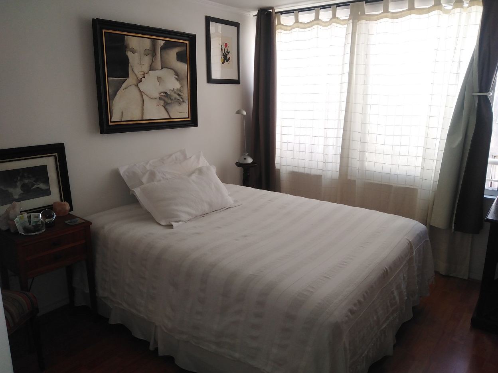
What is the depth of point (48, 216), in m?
2.220
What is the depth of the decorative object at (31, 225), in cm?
219.3
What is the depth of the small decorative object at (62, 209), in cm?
248.7
